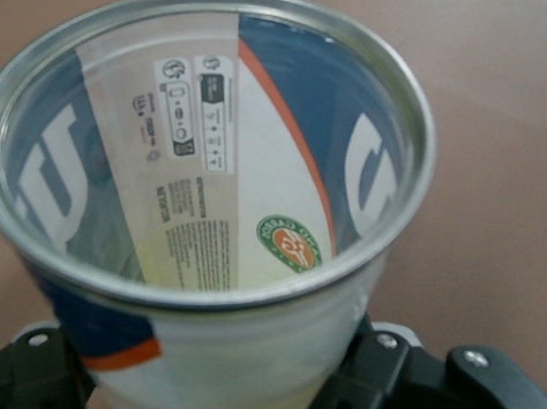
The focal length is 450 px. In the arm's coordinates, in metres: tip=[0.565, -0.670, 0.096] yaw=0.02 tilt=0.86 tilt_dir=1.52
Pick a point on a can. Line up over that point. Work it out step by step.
Can: at (201, 164)
Spot straight below the gripper: (221, 383)
Offset right in the picture ≈ -0.010 m
Offset up in the picture ≈ 0.039 m
Picture right, in the arm's axes = (cos(yaw), sin(yaw)) = (cos(0.02), sin(0.02)) = (1.000, 0.020)
Picture up, in the arm's axes = (-sin(yaw), cos(yaw)) = (-0.020, 1.000)
Move = offset right × picture right + offset up × picture up = -0.010 × (1.000, 0.020) + 0.039 × (-0.020, 1.000) = (-0.011, 0.039) m
Target = tip + move = (0.565, -0.670) + (-0.011, 0.039) = (0.554, -0.631) m
Distance to move = √((-0.011)² + 0.039²) = 0.041 m
Lined up before the move (within 0.02 m)? 0.041 ≥ 0.02, so no
